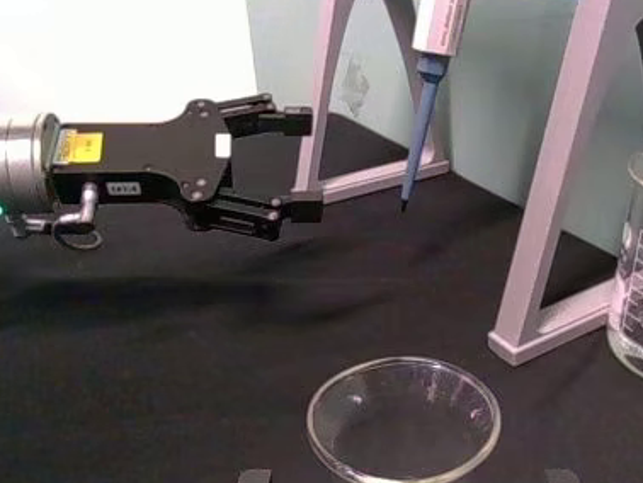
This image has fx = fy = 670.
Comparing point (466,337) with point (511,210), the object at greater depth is point (511,210).
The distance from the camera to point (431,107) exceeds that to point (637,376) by 6.7 cm.
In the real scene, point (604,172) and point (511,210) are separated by 10.5 cm, point to point.
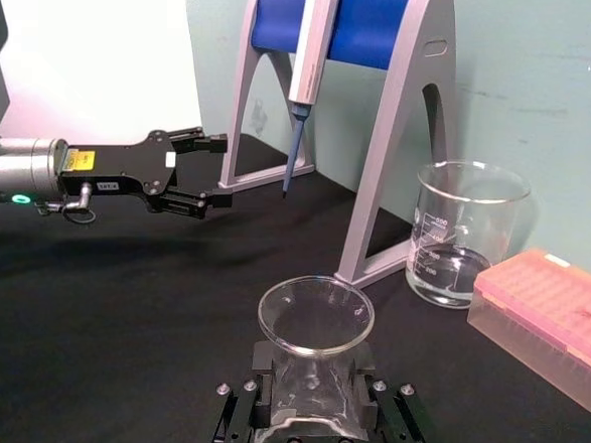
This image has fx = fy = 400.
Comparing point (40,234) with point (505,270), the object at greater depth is point (40,234).
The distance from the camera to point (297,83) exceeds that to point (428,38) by 8.6 cm.
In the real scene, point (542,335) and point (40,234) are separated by 55.7 cm, point to point.
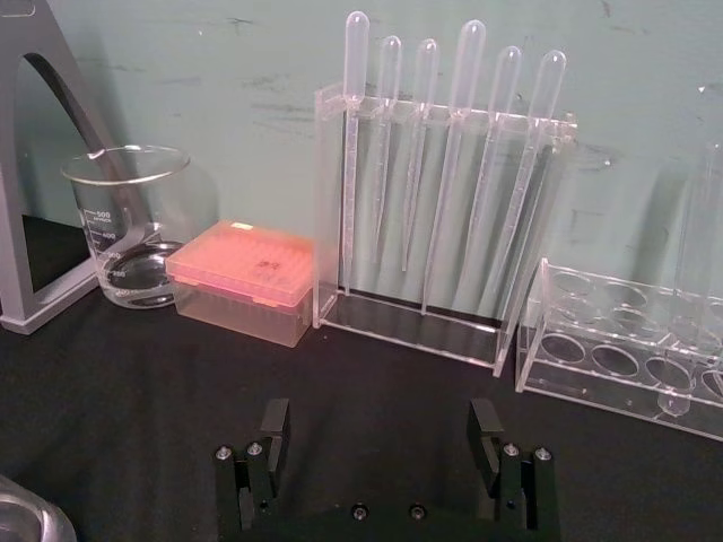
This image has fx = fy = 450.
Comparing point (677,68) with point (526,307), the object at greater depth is point (526,307).
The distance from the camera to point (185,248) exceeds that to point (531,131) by 9.4 cm.
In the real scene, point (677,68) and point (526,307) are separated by 19.4 cm, point to point.
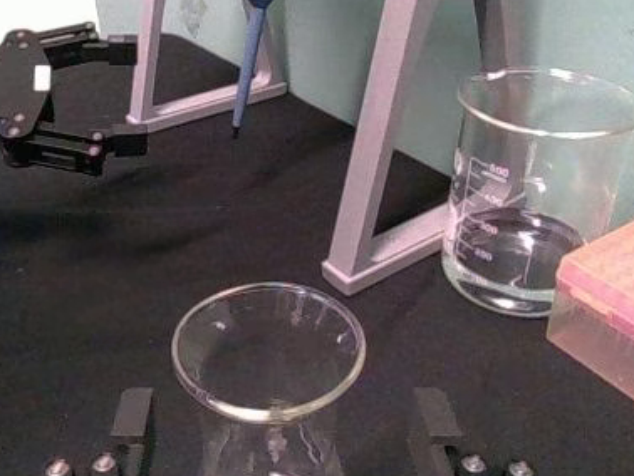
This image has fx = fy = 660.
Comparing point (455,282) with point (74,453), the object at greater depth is point (455,282).
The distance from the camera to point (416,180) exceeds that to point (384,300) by 11.8 cm.
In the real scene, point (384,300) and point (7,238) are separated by 25.8 cm, point to point.
